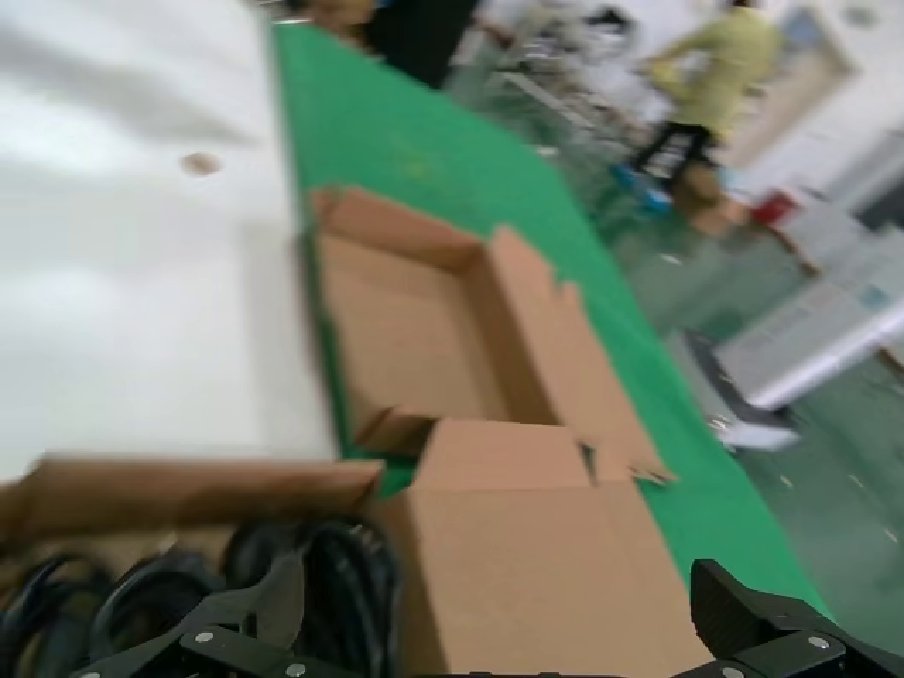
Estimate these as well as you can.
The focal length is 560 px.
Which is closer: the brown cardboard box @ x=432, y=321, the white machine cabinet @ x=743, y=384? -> the brown cardboard box
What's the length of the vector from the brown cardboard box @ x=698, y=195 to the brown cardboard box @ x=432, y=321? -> 216.9 inches
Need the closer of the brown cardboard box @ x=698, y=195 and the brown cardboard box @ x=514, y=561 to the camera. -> the brown cardboard box @ x=514, y=561
